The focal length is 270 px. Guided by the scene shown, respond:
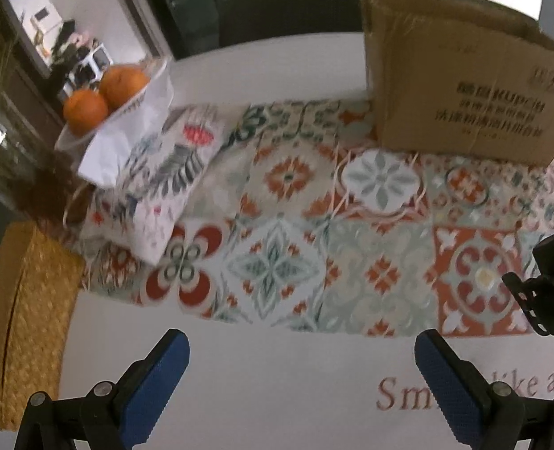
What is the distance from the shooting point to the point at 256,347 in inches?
7.85

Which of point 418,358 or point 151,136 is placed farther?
point 151,136

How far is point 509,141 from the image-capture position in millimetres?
203

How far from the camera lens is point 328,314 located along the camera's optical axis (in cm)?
19.9

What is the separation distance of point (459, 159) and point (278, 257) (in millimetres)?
221

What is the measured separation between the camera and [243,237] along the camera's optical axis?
25.4cm

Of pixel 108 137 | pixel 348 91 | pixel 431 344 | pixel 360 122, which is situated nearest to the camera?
pixel 431 344

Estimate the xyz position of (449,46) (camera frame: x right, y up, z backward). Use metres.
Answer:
(0.127, 0.145, -0.148)

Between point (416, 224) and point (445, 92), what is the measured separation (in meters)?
0.124

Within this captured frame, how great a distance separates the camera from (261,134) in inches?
12.96

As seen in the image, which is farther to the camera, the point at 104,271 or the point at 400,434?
the point at 104,271

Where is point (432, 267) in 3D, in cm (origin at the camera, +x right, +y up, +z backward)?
(12.7, -3.3, -19.6)

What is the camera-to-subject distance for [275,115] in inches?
13.54

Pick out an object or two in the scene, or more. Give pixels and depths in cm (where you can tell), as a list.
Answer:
- yellow woven basket (22, 325)
- tissue pack (162, 178): 25.4 cm

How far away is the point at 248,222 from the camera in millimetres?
261

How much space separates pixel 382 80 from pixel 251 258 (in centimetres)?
19.4

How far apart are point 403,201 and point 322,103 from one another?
184 mm

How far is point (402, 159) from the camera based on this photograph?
260mm
